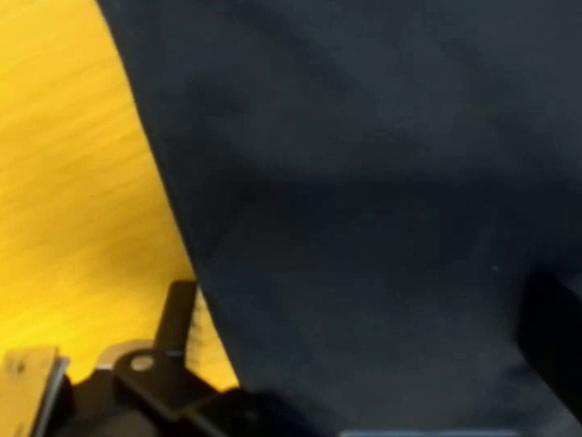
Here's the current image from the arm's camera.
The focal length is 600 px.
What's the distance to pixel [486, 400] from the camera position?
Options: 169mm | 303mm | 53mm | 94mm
169mm
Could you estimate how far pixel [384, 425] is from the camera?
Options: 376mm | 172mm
172mm
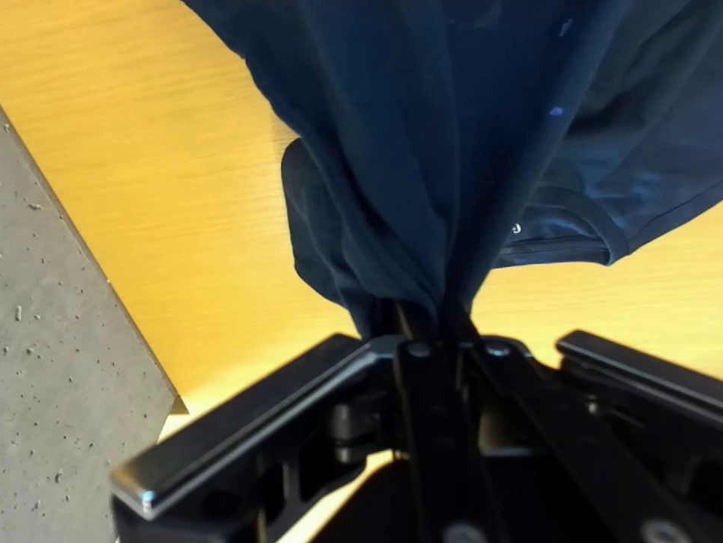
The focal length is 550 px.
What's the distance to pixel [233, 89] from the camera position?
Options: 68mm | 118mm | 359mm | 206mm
359mm
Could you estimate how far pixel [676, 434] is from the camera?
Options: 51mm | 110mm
110mm
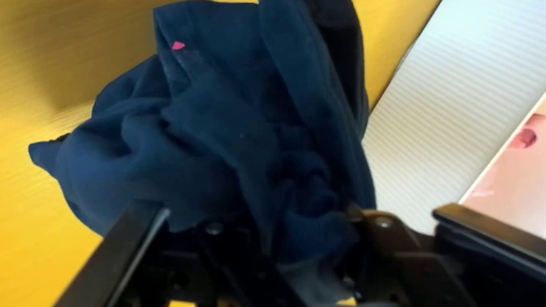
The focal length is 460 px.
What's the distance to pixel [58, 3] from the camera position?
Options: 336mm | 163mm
336mm
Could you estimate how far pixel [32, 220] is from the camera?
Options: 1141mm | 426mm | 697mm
426mm
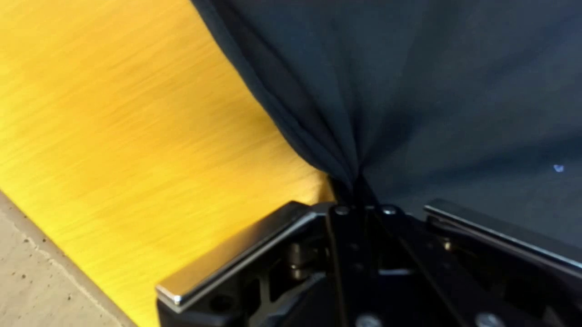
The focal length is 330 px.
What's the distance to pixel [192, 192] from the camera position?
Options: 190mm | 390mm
190mm
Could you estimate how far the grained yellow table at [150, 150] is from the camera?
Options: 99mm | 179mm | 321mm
179mm
